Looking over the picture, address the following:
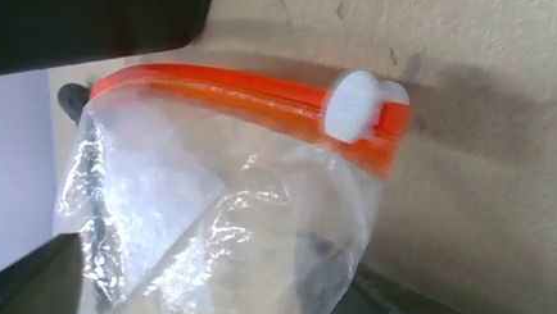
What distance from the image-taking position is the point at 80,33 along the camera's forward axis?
18.0 cm

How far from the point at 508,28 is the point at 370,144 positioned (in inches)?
1.33

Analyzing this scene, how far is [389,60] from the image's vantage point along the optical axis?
13.5cm

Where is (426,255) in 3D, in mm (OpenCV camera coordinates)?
(33, 22, 136)

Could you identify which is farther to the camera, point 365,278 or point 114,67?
point 114,67

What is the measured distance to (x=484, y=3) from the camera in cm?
11.1

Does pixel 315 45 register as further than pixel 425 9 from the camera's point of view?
Yes

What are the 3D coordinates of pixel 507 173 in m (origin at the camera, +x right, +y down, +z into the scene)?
(0.043, 0.003, 0.114)

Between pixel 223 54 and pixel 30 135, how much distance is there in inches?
17.73

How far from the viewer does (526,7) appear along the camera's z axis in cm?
10.4

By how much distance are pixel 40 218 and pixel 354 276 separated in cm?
59.5

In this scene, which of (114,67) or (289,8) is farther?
(114,67)

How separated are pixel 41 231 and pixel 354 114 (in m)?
0.604

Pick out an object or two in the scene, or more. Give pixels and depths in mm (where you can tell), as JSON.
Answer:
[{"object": "zipper", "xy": [231, 92]}, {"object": "slider", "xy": [353, 108], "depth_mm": 116}]

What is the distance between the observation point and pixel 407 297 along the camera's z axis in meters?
0.099

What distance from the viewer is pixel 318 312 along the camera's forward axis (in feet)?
0.389

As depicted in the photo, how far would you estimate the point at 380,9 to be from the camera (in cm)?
13.4

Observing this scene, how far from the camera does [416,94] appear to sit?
0.130 m
